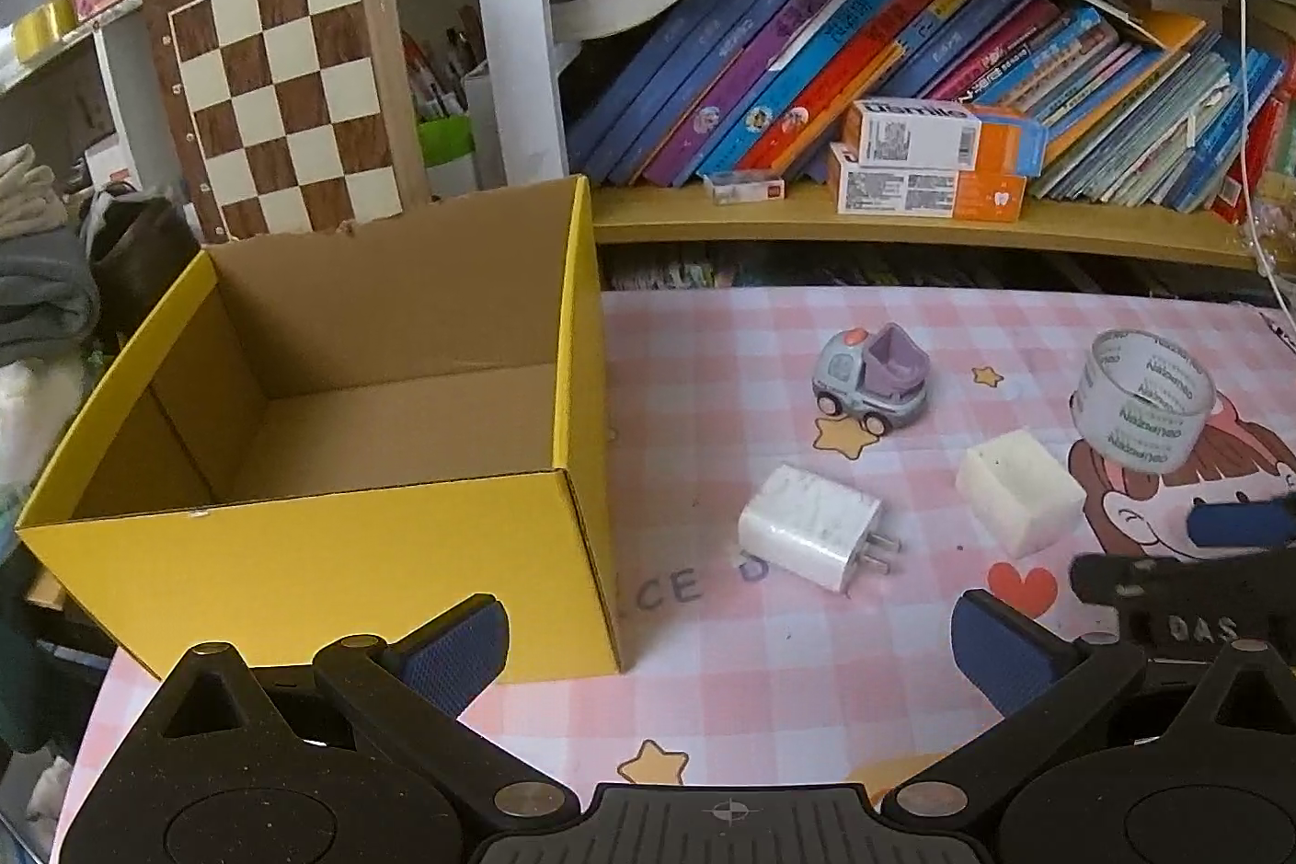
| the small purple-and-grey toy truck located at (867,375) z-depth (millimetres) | 352 |
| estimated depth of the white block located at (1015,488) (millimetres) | 296 |
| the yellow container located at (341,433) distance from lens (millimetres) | 361 |
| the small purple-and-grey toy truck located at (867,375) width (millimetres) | 61 |
